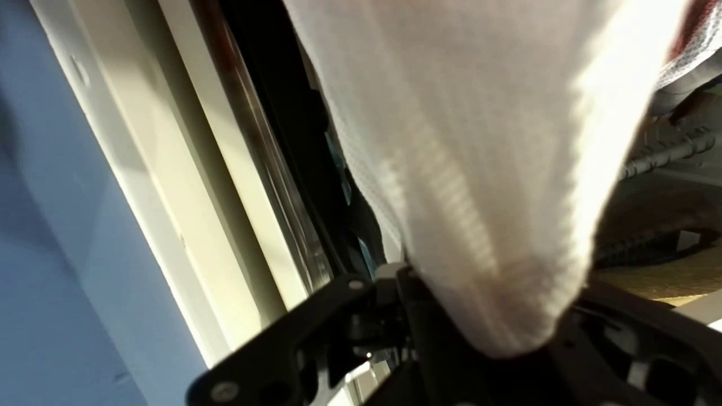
real distance pixel (128, 166) to the blue wall located at (62, 254) - 2.3 inches.
real distance pixel (230, 148) to pixel (237, 244) - 2.6 inches.
real distance pixel (588, 296) to pixel (283, 155) - 9.0 inches.
